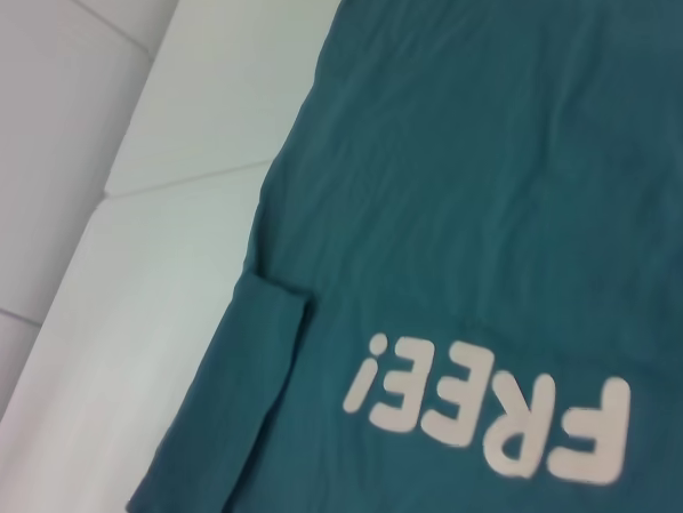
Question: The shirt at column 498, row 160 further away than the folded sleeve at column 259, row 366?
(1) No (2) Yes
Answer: 1

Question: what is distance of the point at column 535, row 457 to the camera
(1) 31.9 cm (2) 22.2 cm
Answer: 1

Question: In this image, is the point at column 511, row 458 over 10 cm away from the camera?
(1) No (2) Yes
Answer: 2

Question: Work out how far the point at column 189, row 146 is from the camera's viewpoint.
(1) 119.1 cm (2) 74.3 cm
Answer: 2

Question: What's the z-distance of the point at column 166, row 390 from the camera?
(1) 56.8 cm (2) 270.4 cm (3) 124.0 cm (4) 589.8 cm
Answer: 1

